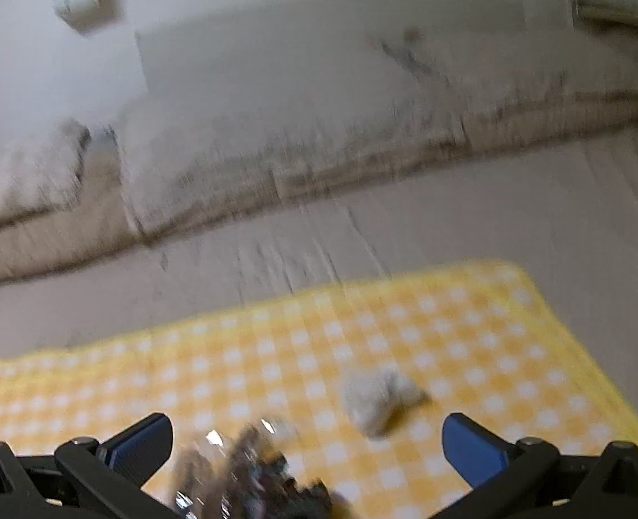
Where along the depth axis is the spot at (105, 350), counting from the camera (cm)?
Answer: 49.4 cm
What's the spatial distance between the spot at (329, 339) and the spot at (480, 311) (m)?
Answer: 0.177 m
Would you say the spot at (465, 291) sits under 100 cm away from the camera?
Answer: Yes
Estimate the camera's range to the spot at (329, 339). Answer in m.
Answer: 0.453 m
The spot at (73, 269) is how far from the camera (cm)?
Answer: 71.6 cm
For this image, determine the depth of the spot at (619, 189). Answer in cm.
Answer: 65.5 cm
